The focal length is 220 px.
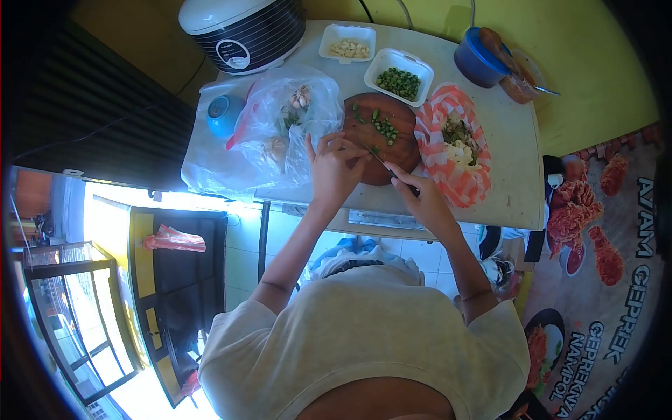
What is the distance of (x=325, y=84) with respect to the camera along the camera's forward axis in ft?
1.17

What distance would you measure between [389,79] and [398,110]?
0.282 ft

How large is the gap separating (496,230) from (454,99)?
1356mm

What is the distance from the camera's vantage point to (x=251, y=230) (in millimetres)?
1373

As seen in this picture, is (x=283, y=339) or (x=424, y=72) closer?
(x=283, y=339)

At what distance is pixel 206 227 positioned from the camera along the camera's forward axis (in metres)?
1.20

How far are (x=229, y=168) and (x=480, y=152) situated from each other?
0.52 metres

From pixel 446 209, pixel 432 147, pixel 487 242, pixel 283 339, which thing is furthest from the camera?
pixel 487 242

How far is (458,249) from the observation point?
323 mm

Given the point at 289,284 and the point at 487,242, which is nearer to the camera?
the point at 289,284

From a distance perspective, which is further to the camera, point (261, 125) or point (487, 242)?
point (487, 242)

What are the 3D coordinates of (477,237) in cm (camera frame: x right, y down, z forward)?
(98.7, 22.9, 133.1)

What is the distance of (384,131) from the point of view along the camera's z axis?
379 millimetres

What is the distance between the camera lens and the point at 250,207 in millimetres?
1334

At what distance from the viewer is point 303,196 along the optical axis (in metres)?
0.42

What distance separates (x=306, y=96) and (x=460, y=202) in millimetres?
369

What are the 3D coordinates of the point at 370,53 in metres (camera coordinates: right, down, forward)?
(0.067, -0.352, 0.406)

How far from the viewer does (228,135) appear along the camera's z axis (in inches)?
15.53

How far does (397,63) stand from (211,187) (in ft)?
1.61

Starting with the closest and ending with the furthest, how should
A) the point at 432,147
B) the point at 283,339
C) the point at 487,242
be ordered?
the point at 283,339 < the point at 432,147 < the point at 487,242

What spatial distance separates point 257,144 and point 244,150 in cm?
3.7

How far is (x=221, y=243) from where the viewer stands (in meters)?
1.25

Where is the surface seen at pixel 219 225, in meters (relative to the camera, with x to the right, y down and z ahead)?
(-0.797, 0.126, 1.255)
